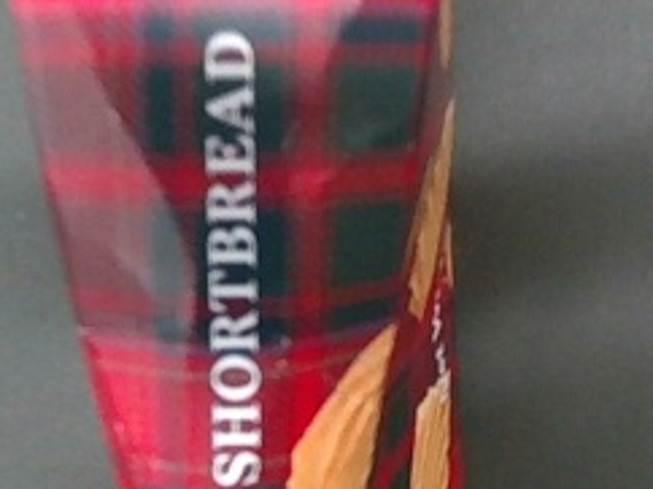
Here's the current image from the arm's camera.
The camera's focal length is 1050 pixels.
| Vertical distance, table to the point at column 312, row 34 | 107 millimetres |
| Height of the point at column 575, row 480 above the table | 0 millimetres |
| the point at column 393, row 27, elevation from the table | 105 millimetres |
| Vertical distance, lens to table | 204 millimetres |
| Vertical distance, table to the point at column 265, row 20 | 108 millimetres |
